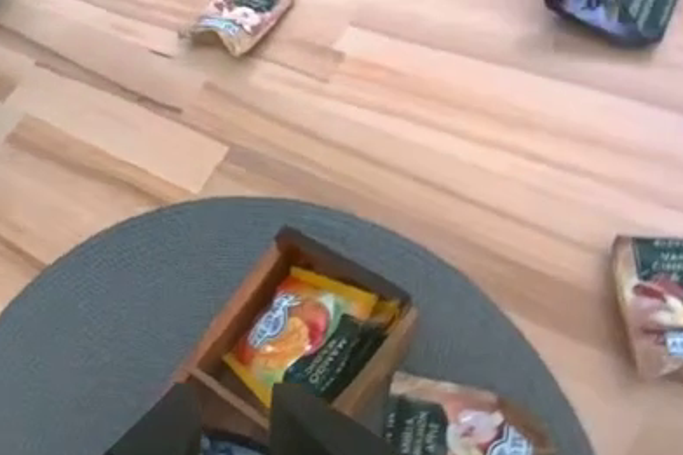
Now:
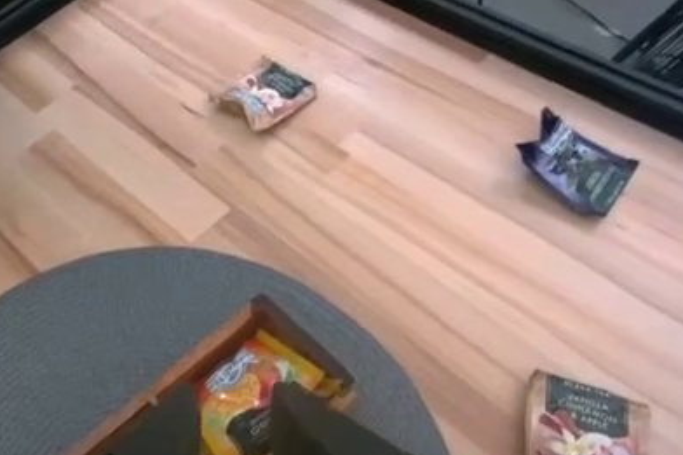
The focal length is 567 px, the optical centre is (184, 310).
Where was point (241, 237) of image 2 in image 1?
[248, 175]
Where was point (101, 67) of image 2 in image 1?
[59, 35]
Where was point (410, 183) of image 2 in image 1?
[421, 67]
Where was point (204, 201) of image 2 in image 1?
[200, 146]
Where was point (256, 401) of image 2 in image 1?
[308, 346]
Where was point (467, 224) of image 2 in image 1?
[497, 94]
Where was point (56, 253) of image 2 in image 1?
[60, 242]
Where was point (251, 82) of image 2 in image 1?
[220, 6]
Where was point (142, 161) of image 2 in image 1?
[124, 122]
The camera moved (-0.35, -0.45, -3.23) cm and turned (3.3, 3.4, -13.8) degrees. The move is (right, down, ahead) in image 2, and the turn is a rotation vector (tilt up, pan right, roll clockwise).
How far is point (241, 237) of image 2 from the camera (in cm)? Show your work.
In image 1: (248, 175)
Lens distortion: small
With the camera's turn undone = (248, 175) rotated by (-3.3, -3.4, 13.8) degrees = (240, 224)
Parallax in y = 224 − 237 = -13 px
Pixels from centre = 224 − 310 = -86 px
Depth = (focal length × move down − pixels from centre × move ahead) ÷ parallax = (567 × (-0.45) − (-86) × (-3.23)) ÷ (-13) = (-255.15 − 277.78) ÷ (-13) = -532.93 ÷ (-13) = 41.0 cm
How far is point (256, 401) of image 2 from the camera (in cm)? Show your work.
In image 1: (308, 346)
Lens distortion: small
With the camera's turn undone = (308, 346) rotated by (-3.3, -3.4, 13.8) degrees = (258, 403)
Parallax in x = 258 − 256 = 2 px, too small to triangulate
Estimated depth ≈ 28.8 cm
